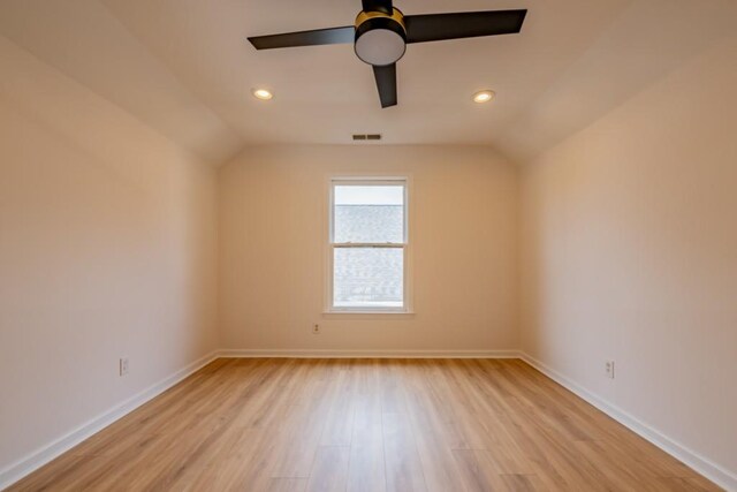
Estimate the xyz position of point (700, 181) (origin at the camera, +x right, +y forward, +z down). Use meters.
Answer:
(1.83, 1.76, -0.35)

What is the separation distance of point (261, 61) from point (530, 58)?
1820mm

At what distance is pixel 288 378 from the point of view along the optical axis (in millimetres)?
3100

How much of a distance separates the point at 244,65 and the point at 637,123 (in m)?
2.72

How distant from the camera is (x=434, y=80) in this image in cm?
245

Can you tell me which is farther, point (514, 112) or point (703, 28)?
point (514, 112)

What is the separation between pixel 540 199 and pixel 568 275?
0.88m

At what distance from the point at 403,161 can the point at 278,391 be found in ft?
9.13

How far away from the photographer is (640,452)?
6.29ft

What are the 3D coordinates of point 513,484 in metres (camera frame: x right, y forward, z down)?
(0.74, 1.64, 1.22)

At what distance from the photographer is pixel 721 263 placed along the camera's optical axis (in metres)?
1.66

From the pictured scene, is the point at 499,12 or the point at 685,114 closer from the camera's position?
the point at 499,12

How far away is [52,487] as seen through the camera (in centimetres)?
161

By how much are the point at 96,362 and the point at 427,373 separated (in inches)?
107

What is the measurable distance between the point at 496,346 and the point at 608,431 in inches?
64.4

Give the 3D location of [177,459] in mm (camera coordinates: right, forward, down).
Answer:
(-1099, 1850, 1229)

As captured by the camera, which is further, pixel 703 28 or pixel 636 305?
pixel 636 305

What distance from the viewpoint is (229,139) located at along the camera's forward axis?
3.51 m

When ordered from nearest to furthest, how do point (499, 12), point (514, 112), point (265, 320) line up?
point (499, 12) < point (514, 112) < point (265, 320)

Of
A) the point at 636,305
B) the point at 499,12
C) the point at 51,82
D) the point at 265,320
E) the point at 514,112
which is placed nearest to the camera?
the point at 499,12

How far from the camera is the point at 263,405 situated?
254 centimetres

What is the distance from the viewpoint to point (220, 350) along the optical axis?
3775 mm

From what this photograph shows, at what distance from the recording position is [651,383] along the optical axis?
6.73 ft
